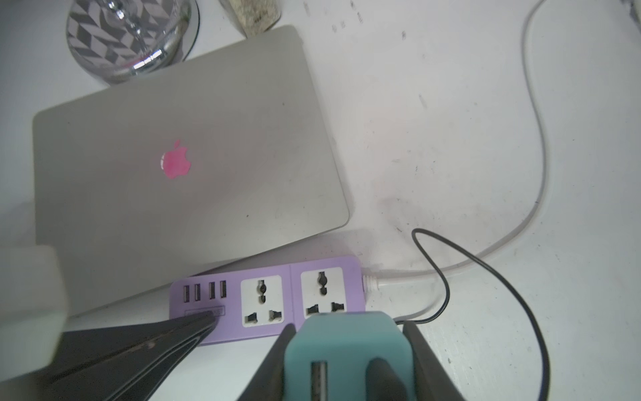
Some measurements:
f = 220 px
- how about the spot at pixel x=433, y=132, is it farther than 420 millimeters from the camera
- no
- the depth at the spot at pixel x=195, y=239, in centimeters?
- 20.6 centimeters
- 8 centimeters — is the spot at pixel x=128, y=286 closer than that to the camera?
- no
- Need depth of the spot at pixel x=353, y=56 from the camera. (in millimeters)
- 247 millimeters
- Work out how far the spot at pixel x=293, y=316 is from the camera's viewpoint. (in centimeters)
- 17.5 centimeters
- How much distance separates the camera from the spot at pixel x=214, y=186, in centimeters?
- 21.6 centimeters
